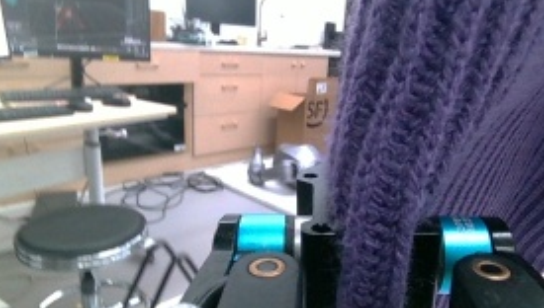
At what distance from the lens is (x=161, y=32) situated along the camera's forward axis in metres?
2.800

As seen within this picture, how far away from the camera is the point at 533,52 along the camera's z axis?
0.270ft

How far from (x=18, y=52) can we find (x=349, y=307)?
1899 millimetres

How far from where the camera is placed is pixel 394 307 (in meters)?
0.083

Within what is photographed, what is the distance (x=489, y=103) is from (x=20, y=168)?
1989 millimetres

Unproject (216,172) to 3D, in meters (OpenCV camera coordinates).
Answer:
(-0.381, 0.137, 3.072)

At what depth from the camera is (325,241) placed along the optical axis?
0.281ft

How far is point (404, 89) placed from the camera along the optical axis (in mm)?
74

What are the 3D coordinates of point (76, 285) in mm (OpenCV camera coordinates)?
(-752, 511, 1698)

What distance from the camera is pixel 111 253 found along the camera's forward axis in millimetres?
1119

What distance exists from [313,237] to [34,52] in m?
1.909

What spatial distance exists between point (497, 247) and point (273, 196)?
2581 mm

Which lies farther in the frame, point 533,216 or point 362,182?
point 533,216

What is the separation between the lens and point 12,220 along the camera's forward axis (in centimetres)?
222.6

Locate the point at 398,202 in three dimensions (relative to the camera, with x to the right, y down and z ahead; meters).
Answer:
(0.024, 0.009, 0.078)

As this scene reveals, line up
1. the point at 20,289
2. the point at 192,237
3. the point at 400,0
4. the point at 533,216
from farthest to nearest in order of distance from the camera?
the point at 192,237 → the point at 20,289 → the point at 533,216 → the point at 400,0

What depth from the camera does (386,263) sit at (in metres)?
0.081

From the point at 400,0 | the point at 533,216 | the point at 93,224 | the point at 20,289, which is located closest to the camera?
the point at 400,0

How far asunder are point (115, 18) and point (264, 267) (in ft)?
6.509

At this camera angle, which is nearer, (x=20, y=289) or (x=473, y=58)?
(x=473, y=58)

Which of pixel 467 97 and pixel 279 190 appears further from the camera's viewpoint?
pixel 279 190

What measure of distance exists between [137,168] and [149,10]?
1.210m

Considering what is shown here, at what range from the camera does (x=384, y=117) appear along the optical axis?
0.077 meters
